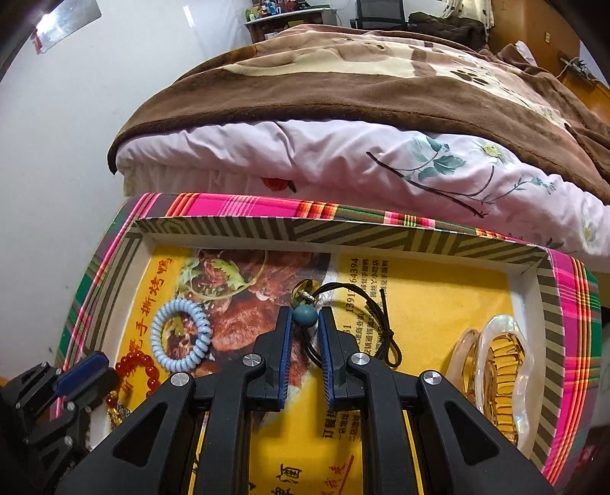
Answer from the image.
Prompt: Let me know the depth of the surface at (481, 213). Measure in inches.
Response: 10 inches

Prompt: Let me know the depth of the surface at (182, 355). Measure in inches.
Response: 5 inches

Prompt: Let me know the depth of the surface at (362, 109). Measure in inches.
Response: 13 inches

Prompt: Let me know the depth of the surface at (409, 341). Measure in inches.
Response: 5 inches

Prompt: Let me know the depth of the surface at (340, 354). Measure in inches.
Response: 3 inches

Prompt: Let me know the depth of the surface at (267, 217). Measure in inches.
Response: 5 inches

